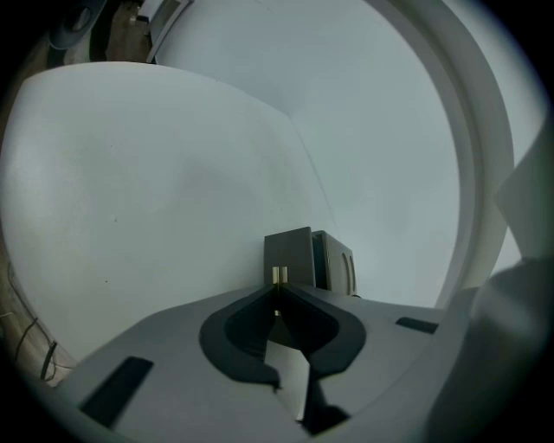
Operator: Pixel column 258, row 165 closer than pixel column 292, row 175? Answer in JSON.
Robot: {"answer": true}
Operator: what depth is pixel column 395, row 234 at
Measure in cm. Answer in JSON.
Robot: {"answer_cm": 42.7}
Operator: How much more remote from the camera is pixel column 251, row 248 than pixel column 190, row 162? Measure in cm. Answer in JSON.
Robot: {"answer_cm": 4.1}
Operator: Give the 3D distance separating pixel column 190, row 162 and pixel column 262, row 206. Measure in cm. Answer in JSON.
Robot: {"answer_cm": 10.1}
Operator: dist pixel column 251, row 248 to pixel column 335, row 208? Measure in cm. Answer in JSON.
Robot: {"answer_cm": 44.1}
Operator: Pixel column 335, row 208 is how far from the camera? Measure in cm. Answer in JSON.
Robot: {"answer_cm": 49.1}
